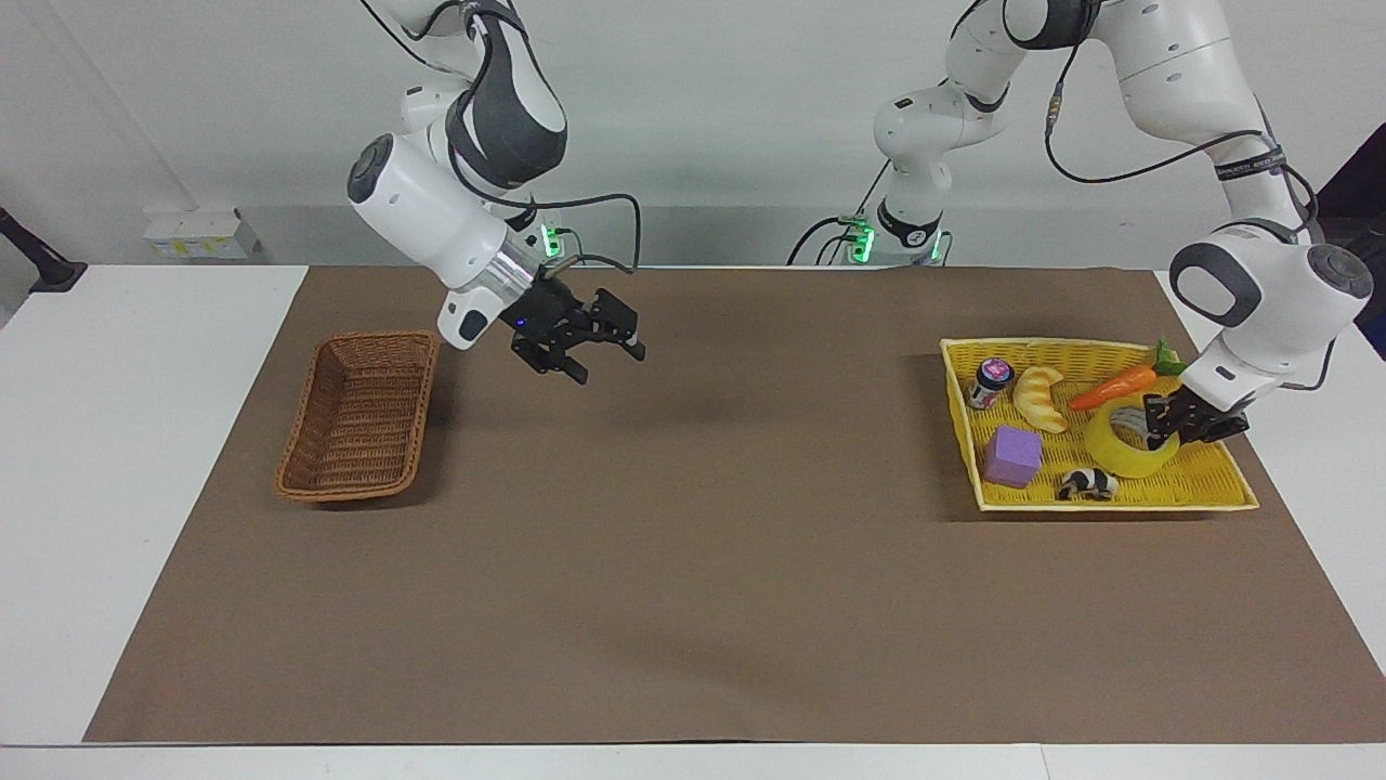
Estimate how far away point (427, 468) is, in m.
0.986
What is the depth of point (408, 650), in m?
0.837
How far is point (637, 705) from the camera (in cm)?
79.7
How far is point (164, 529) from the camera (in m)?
0.924
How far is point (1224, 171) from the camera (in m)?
0.836
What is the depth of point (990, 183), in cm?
185.1
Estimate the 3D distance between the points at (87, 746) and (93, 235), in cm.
177.9
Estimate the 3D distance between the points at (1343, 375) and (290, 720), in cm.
167.0
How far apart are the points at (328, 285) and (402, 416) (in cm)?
37.0
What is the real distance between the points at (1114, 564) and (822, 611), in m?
0.418
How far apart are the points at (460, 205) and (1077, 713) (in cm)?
90.2
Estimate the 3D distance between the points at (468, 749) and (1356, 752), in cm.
105.2
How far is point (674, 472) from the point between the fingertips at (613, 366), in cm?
24.4
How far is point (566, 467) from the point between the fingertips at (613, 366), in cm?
24.9
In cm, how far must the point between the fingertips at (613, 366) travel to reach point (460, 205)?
27.1
